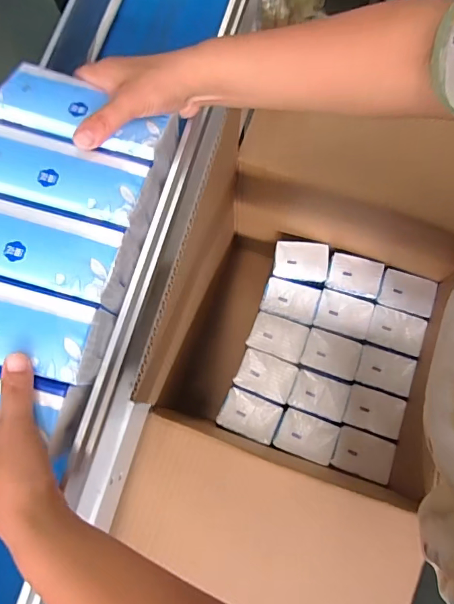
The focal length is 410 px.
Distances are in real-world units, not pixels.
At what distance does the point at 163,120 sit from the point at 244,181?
26.7 cm

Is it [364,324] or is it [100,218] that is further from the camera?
[364,324]

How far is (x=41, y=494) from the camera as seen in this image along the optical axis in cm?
25.6

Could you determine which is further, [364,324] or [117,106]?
[364,324]

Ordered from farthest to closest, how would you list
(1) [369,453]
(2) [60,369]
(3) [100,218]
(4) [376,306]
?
(4) [376,306] → (1) [369,453] → (3) [100,218] → (2) [60,369]

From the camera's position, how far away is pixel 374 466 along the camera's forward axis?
588 millimetres

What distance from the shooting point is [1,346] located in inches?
11.71

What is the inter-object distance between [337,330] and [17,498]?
50.9cm

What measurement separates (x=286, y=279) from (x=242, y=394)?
0.654ft

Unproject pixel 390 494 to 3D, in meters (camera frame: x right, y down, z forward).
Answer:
(0.235, 0.278, 0.566)

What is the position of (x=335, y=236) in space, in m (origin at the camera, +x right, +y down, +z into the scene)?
(0.174, -0.101, 0.658)

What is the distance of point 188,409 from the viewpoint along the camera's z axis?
0.741m

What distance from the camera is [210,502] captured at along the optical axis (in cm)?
43.6

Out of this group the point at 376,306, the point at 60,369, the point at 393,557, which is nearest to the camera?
the point at 60,369

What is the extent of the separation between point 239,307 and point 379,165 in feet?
1.203

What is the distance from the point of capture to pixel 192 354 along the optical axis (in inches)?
30.74

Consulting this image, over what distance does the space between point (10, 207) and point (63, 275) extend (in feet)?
0.235

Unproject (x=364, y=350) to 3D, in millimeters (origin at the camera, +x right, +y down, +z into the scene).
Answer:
(217, 79, 639)

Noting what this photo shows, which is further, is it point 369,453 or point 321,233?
point 321,233

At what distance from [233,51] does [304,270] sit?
0.394 m

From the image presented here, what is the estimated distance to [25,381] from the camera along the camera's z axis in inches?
11.12

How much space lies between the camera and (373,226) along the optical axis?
590 millimetres

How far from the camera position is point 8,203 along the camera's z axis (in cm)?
32.7
